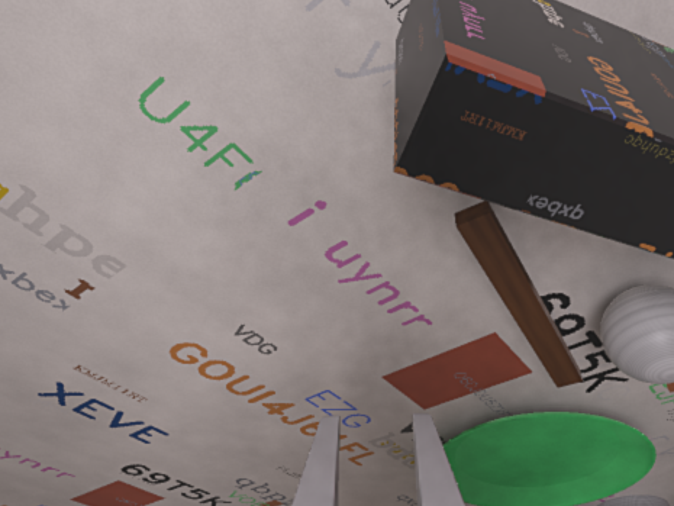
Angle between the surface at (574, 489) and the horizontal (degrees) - 25°
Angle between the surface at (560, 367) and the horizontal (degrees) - 0°
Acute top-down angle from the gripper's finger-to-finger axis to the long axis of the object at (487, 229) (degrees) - 60°
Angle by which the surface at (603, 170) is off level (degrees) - 0°
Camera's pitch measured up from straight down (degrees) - 44°
